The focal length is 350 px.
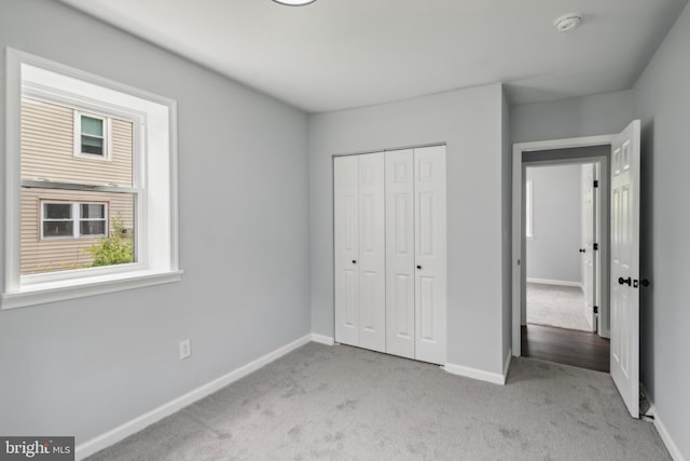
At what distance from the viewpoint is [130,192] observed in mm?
2400

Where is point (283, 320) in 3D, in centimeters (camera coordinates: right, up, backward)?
(-62, -89, -345)

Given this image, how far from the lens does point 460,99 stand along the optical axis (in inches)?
118

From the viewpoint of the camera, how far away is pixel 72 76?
1.88 metres

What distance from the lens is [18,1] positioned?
5.48 feet

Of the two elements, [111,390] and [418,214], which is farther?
[418,214]

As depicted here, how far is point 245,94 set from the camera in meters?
2.97

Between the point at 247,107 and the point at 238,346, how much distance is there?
2048 mm

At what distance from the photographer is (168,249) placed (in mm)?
2406

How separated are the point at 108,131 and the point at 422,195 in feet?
8.26

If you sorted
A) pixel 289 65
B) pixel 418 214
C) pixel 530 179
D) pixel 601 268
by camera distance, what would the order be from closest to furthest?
pixel 289 65
pixel 418 214
pixel 601 268
pixel 530 179

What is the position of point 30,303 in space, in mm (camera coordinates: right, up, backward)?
(-1567, -366, -1724)

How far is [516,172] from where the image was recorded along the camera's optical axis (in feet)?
11.3

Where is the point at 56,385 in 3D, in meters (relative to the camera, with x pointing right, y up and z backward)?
(-1.52, -0.82, -1.82)

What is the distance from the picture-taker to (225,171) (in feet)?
9.22

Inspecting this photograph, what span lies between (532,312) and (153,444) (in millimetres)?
4996

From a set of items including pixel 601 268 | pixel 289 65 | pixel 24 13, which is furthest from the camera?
pixel 601 268

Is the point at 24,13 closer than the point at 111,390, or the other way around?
the point at 24,13

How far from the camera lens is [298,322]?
3668mm

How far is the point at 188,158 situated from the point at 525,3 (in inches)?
90.6

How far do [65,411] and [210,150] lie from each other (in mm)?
1851

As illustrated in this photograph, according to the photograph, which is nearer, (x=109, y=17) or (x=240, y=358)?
(x=109, y=17)

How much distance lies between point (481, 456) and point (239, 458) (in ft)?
4.51
